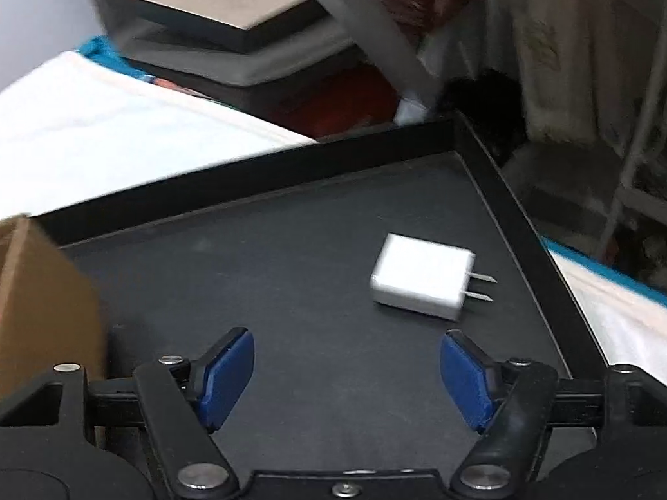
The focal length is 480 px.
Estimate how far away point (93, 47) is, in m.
0.626
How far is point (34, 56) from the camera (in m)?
1.294
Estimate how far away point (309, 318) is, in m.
0.255
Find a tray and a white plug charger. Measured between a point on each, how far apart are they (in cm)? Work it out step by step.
Tray: at (267, 262), depth ~ 28.5 cm
White plug charger: at (420, 278), depth ~ 24.0 cm
Difference across the image ~ 8.5 cm
Depth difference = 28.5 - 24.0 = 4.5 cm
Total distance = sqrt(difference across the image**2 + depth difference**2) = sqrt(8.5**2 + 4.5**2) = 9.6 cm
